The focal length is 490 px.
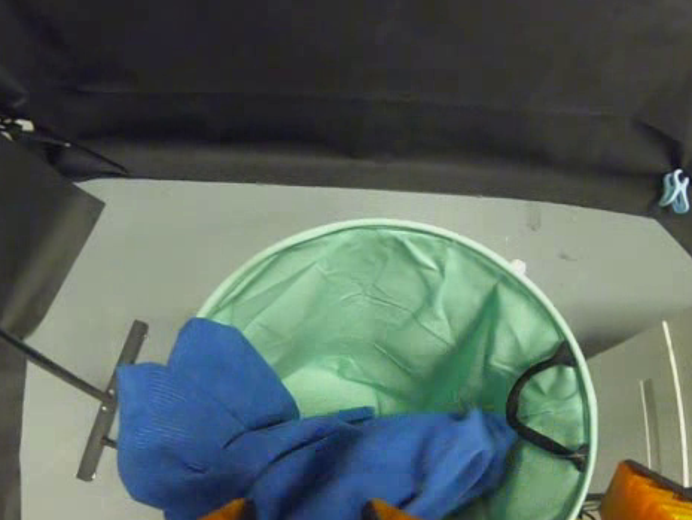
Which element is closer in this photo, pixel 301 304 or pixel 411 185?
pixel 301 304

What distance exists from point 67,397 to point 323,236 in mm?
583

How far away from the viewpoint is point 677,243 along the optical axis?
3.949 feet

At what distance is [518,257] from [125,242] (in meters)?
0.863

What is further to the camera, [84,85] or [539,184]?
[539,184]

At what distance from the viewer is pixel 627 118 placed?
2.940 feet

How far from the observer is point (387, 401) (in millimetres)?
727

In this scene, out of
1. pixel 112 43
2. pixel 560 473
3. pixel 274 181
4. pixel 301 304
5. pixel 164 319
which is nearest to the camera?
pixel 560 473

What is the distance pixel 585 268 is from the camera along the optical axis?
107.7 centimetres

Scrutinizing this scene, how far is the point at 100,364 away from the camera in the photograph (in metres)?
0.748

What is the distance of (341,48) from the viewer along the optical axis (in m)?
0.745

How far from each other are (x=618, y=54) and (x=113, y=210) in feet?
3.612

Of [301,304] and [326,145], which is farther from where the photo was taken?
[326,145]

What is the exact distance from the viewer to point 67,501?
574mm

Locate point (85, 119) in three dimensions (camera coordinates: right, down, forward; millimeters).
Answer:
(-500, -324, 796)

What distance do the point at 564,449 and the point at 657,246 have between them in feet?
3.595

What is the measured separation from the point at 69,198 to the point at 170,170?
0.745ft

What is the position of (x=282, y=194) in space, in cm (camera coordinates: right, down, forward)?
(-13.8, -16.4, 102.4)

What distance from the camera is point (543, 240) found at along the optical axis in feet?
3.615

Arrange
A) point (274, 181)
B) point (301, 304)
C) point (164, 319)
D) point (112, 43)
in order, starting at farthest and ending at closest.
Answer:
point (274, 181)
point (164, 319)
point (112, 43)
point (301, 304)

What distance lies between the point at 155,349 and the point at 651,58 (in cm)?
116.1

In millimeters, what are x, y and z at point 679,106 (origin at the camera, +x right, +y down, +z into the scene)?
(767, -419, 843)

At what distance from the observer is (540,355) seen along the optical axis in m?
0.443
